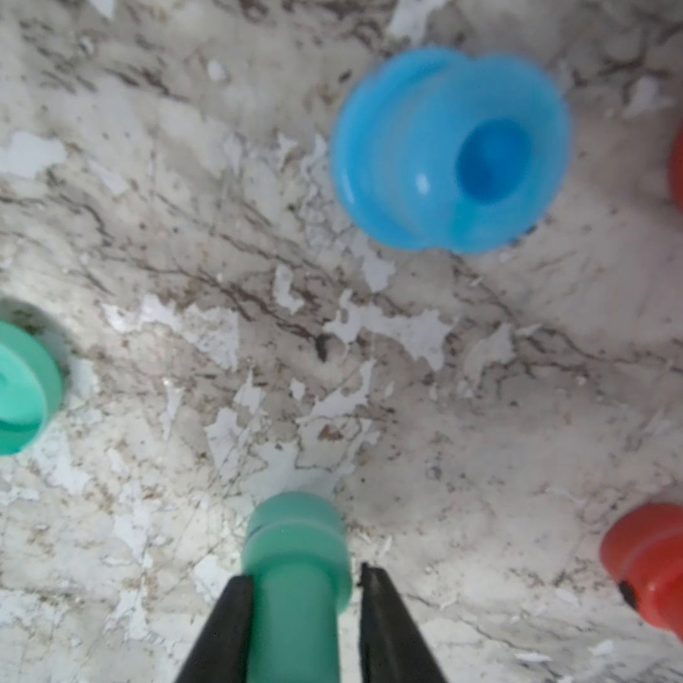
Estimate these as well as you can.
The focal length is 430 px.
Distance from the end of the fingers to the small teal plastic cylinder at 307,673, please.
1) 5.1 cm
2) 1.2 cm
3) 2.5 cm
3)
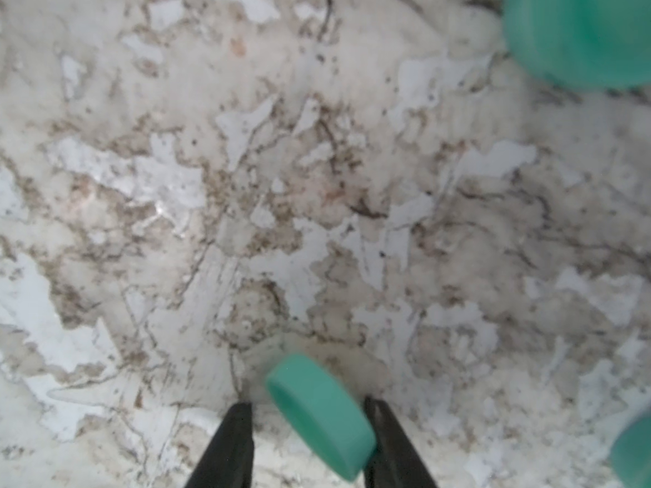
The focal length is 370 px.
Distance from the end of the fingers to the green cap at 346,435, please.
2.2 cm
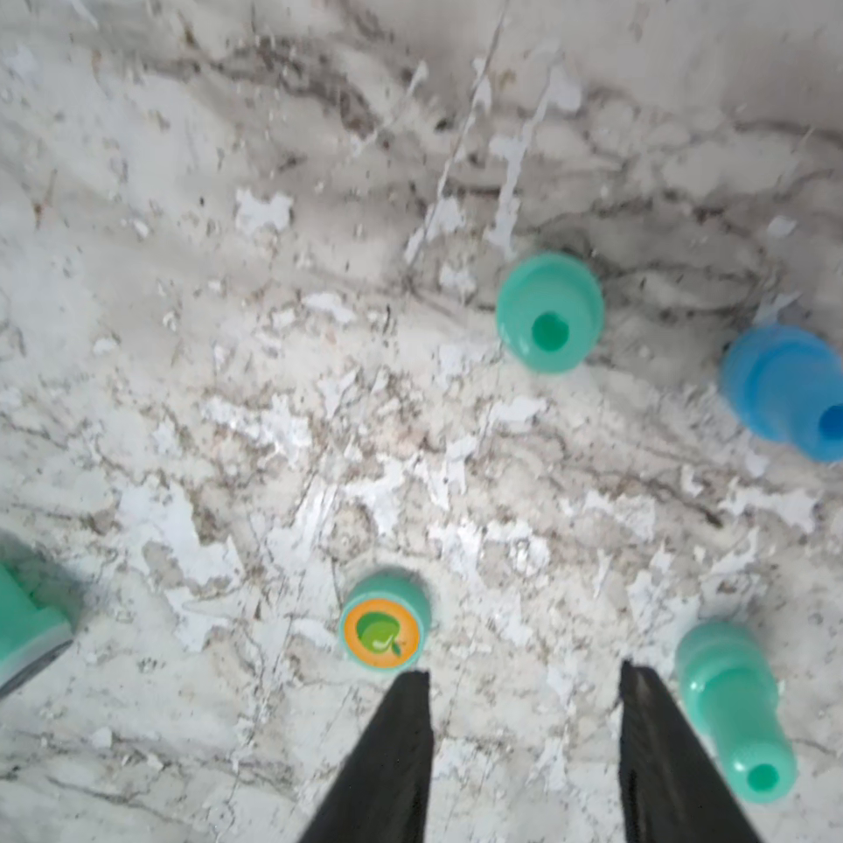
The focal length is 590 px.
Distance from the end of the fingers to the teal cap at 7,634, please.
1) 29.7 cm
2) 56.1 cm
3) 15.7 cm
3)
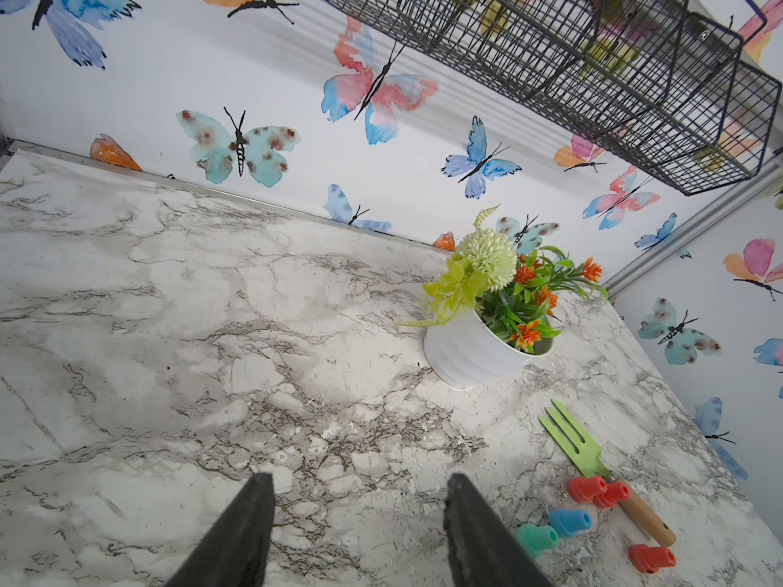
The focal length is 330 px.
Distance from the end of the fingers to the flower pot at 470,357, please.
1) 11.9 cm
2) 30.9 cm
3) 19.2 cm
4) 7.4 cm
2)
